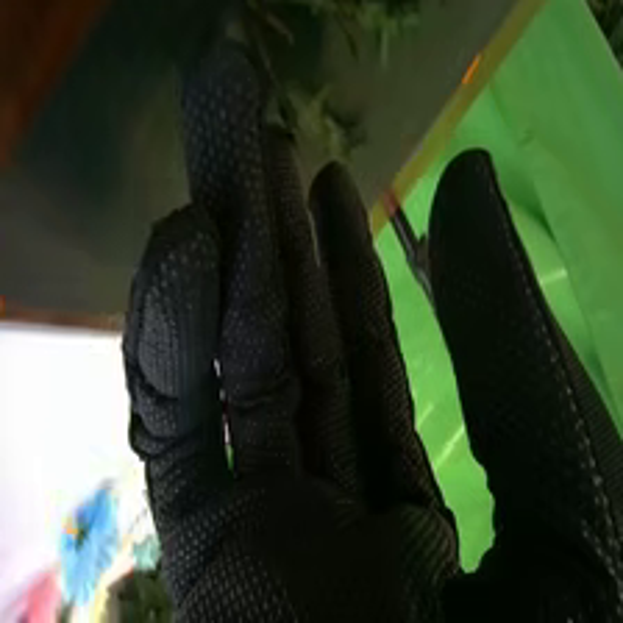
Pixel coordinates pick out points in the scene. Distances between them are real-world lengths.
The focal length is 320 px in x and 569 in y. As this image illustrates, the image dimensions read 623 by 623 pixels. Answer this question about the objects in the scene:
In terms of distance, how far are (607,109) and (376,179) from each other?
1.358 m

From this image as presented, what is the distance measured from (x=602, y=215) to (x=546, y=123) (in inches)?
10.78

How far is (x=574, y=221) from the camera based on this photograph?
3.852 feet

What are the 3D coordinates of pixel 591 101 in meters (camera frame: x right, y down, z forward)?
(1.030, -0.436, 1.162)

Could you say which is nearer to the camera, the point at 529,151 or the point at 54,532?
the point at 54,532

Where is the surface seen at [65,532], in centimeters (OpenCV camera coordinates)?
(-17.4, 8.8, 21.8)

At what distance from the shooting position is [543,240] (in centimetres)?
119.1

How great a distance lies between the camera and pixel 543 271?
118.8 centimetres

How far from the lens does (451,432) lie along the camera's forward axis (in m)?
1.198

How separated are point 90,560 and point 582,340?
149.7 cm

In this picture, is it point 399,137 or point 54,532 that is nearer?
point 54,532

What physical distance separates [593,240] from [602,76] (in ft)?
1.121

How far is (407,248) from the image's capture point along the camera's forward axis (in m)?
0.482

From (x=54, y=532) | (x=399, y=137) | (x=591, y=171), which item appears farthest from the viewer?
(x=591, y=171)

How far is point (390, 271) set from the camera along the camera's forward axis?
1229 mm

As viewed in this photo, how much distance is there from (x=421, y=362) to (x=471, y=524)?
0.396 metres

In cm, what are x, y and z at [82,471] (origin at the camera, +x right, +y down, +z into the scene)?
(-14.6, 5.7, 19.5)

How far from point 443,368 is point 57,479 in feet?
3.947

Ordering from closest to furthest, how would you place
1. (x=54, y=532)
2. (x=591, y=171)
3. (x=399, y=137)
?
(x=54, y=532) < (x=399, y=137) < (x=591, y=171)

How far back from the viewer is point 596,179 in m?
1.159

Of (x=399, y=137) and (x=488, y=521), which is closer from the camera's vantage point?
(x=399, y=137)

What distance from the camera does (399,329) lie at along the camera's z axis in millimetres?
1223

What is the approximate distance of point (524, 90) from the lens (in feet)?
3.941
